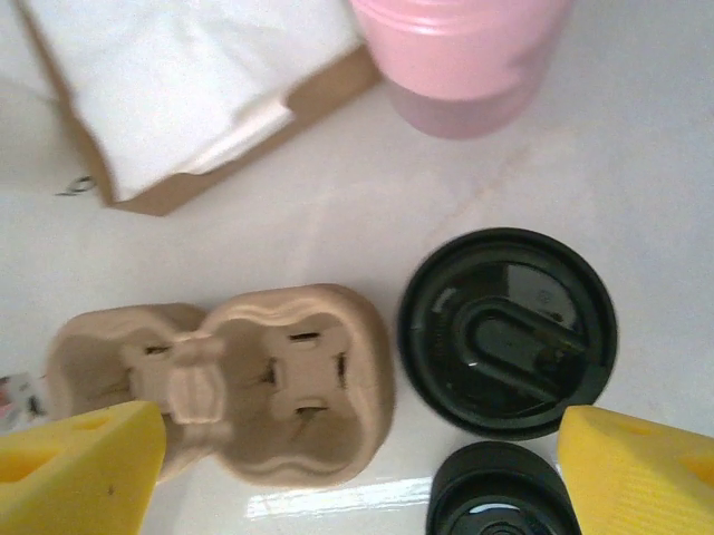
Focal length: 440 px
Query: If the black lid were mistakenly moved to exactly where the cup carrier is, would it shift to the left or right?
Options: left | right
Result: left
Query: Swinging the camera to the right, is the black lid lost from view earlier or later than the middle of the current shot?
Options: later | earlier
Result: later
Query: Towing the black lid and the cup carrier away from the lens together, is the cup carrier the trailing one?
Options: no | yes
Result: no
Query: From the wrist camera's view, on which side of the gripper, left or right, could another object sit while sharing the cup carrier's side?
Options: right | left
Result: left
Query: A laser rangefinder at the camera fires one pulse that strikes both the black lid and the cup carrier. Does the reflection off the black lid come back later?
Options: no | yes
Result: no
